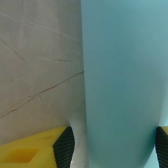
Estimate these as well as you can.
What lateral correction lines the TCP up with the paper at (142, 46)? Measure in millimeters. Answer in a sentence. I need to move sideways to line up with the paper at (142, 46), and the move is 15 mm right.
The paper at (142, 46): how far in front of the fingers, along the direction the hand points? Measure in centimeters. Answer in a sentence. Only counting the approach direction, the paper at (142, 46) is forward of the fingertip plane by 1.8 cm.
